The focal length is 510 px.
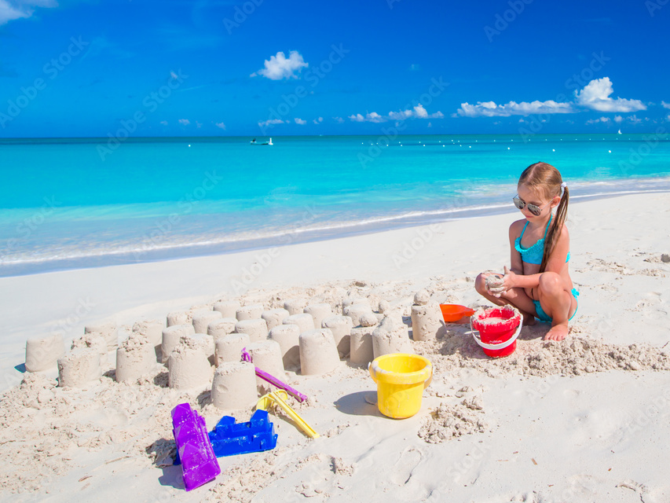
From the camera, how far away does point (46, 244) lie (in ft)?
29.7

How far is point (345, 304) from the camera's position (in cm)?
452

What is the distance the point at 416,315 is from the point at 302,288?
2.07 m

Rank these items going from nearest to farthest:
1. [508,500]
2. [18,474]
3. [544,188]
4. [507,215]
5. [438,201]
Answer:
[508,500]
[18,474]
[544,188]
[507,215]
[438,201]

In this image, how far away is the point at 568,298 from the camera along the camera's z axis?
331 cm

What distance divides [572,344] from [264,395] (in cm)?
195

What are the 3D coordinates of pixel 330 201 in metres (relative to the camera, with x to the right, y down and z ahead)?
(-0.13, -1.37, 13.85)

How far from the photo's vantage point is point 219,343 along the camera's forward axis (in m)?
3.62

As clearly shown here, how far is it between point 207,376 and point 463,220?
270 inches

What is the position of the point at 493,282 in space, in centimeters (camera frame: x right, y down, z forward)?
(101, 20, 319)

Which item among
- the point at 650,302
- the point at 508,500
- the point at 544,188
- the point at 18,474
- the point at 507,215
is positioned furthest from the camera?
the point at 507,215

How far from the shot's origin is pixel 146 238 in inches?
367

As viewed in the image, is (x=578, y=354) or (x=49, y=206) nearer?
(x=578, y=354)

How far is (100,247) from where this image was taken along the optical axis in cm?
874

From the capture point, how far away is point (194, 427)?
2531 millimetres

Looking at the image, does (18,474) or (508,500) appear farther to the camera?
(18,474)

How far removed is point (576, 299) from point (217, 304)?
9.90 ft

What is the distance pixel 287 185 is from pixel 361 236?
10.3 m

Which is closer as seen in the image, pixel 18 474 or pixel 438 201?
pixel 18 474

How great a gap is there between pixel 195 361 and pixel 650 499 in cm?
267

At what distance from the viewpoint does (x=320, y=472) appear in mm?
2410

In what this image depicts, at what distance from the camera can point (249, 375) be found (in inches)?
123

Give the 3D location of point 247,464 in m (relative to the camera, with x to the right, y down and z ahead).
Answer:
(-0.43, 1.06, 2.55)
